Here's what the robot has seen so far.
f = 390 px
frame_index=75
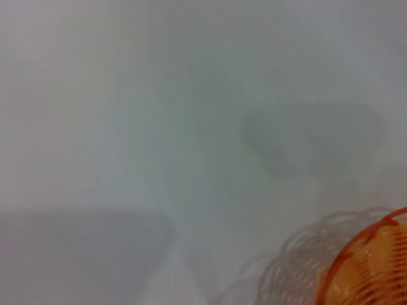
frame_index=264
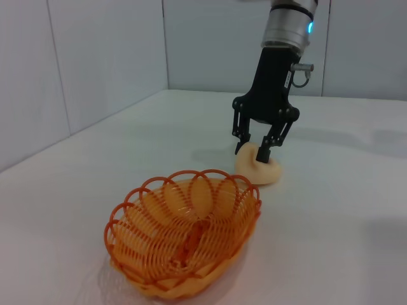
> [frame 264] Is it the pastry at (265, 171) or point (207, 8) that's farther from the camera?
point (207, 8)
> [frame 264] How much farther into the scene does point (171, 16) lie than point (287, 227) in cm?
51.0
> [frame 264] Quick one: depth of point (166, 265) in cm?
34.5
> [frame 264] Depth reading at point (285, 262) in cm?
36.2
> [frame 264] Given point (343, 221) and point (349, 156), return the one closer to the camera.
point (343, 221)
